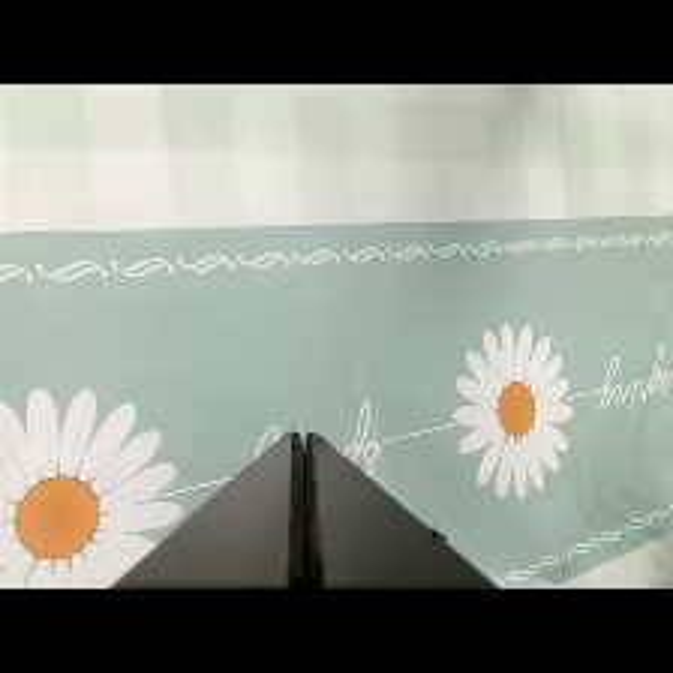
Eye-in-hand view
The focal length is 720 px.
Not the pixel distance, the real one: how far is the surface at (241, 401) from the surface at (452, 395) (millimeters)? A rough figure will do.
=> Estimated: 154 mm.
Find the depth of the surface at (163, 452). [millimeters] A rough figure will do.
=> Its depth is about 359 mm.
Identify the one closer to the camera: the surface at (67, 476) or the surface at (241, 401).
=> It's the surface at (67, 476).
